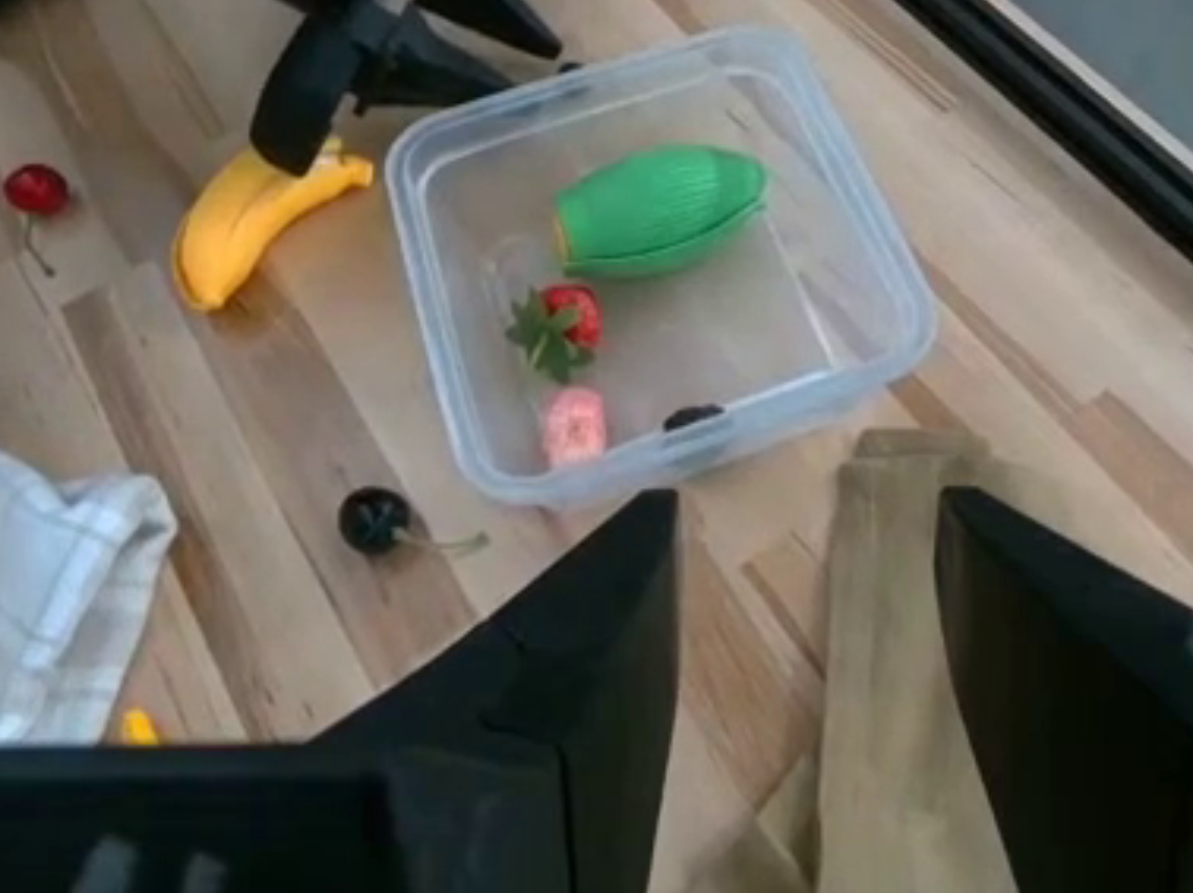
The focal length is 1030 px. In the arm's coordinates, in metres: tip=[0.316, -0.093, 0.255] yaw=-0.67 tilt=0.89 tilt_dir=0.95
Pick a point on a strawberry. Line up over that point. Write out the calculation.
Strawberry: at (560, 326)
Going straight down, the gripper lands at: (811, 815)
Error right in the image: about -0.089 m
Error up in the image: about 0.169 m
Image right, in the arm's axes = (cos(yaw), sin(yaw)) = (cos(-0.67), sin(-0.67)) = (0.784, -0.621)
Image up, in the arm's axes = (-sin(yaw), cos(yaw)) = (0.621, 0.784)
Move = error right * image right + error up * image up = -0.089 * (0.784, -0.621) + 0.169 * (0.621, 0.784) = (0.035, 0.188) m
Target = tip + move = (0.316, -0.093) + (0.035, 0.188) = (0.351, 0.095) m
Distance to move = sqrt(0.035^2 + 0.188^2) = 0.191 m
Lined up already (within 0.02 m)? 0.191 >= 0.02, so no
